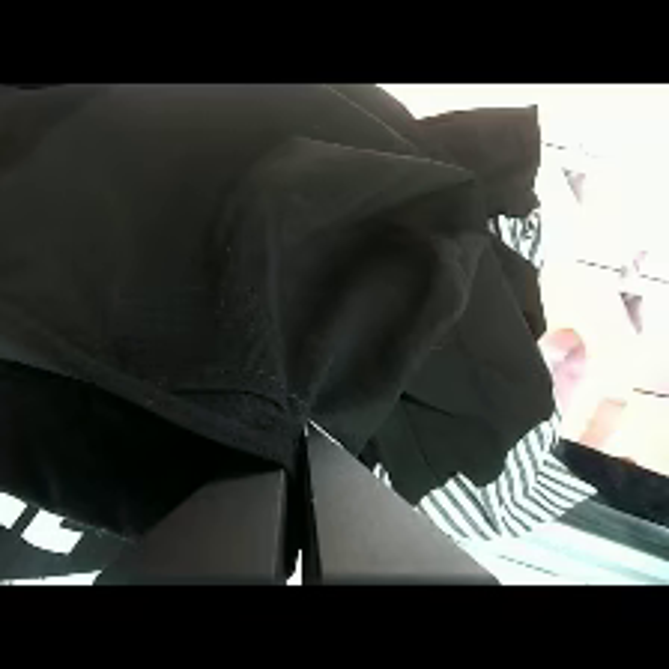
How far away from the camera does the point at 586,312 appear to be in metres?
0.444

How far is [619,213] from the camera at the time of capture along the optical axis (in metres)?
0.424

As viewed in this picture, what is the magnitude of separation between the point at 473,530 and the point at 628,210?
22.4 centimetres

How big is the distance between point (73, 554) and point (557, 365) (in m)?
0.350

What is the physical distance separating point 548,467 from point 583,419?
54 millimetres

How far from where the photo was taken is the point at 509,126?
402mm

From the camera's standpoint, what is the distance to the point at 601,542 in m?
0.500

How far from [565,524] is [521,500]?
0.065m

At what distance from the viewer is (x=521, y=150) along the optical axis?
1.325 ft

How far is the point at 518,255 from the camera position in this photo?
0.404m

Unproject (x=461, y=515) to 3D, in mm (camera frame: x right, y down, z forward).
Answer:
(111, 94, 445)

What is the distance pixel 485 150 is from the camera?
402mm

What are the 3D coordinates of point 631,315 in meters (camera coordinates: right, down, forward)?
(0.220, -0.036, 0.443)

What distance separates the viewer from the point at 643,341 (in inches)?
17.64

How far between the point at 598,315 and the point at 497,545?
17.5 centimetres

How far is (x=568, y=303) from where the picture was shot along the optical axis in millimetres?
442

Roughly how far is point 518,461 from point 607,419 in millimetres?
80

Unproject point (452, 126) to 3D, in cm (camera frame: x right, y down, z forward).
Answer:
(9.5, -14.3, 40.1)
